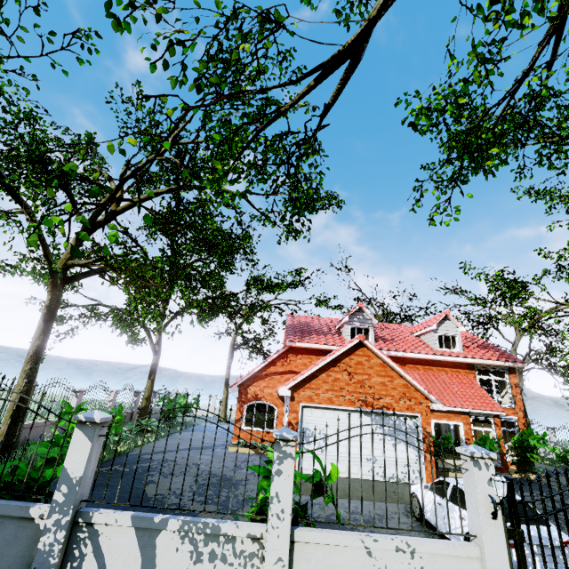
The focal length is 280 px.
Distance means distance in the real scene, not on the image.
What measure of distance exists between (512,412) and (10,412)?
2536 centimetres

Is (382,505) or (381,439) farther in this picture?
(381,439)

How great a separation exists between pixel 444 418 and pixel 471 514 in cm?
1299

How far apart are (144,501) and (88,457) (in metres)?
4.95

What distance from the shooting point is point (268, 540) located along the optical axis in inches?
167

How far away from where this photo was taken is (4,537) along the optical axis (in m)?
4.25

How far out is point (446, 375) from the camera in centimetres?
1833

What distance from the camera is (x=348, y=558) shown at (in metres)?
4.30

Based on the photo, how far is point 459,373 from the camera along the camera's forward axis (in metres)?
18.6

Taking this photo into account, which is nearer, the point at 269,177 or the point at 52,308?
the point at 269,177

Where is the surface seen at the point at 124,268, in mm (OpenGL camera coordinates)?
(-6013, 620, -10719)

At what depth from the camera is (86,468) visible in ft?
14.9

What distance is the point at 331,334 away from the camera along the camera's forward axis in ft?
66.1

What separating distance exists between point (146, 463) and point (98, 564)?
8.94 meters

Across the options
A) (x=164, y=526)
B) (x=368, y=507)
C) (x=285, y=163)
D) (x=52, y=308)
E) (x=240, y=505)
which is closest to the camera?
(x=164, y=526)

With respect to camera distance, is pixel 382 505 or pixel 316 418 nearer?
pixel 382 505

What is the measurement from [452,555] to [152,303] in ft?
33.9

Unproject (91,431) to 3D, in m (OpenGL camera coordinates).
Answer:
(-3.18, -2.42, -4.68)

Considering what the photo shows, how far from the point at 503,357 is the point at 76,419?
23.1 meters

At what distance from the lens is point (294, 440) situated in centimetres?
470

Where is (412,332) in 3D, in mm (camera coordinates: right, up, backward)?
(10062, -3821, -22438)

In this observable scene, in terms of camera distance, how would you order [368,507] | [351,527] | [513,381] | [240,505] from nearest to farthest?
[351,527]
[240,505]
[368,507]
[513,381]

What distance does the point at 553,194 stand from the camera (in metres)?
16.1
